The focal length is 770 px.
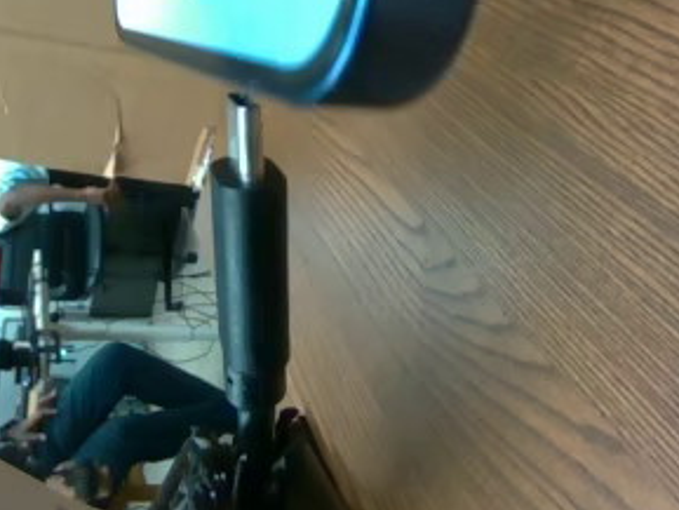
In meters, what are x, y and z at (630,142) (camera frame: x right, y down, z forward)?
(0.121, -0.048, 0.328)

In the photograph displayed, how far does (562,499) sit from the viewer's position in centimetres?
35.2

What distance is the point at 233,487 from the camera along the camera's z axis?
0.257 ft

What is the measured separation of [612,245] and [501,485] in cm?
13.4

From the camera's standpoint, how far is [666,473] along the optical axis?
30.6 centimetres

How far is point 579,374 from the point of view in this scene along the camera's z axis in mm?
347

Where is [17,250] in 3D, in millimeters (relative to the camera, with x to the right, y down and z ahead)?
(-1161, -15, 2659)

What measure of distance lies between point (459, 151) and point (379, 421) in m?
0.180

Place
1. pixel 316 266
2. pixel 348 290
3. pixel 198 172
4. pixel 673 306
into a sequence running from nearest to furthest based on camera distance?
pixel 673 306 < pixel 348 290 < pixel 316 266 < pixel 198 172

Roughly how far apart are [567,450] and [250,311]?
0.293m

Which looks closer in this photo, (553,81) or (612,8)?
(612,8)

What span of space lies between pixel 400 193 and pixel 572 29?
0.162m

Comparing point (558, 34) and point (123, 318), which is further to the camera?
point (123, 318)

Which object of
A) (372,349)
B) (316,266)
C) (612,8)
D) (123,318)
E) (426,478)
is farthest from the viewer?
(123,318)

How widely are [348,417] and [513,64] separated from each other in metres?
0.262

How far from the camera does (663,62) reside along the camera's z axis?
1.034 ft

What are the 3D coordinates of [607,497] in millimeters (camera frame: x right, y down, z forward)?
(108, 98, 329)

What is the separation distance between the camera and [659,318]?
0.312m

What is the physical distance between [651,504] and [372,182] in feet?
0.909

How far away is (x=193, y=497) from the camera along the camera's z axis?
0.075m

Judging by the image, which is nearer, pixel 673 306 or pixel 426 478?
pixel 673 306

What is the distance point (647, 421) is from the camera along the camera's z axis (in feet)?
1.031

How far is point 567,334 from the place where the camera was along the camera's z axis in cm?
35.5
